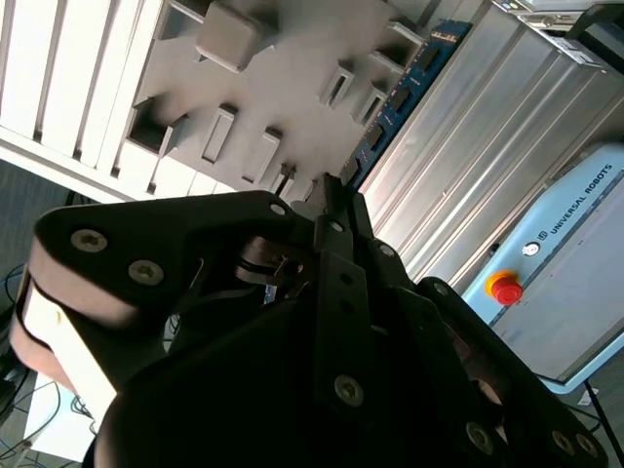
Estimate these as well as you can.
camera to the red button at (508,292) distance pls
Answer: 39.8 cm
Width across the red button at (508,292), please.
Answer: 2.7 cm
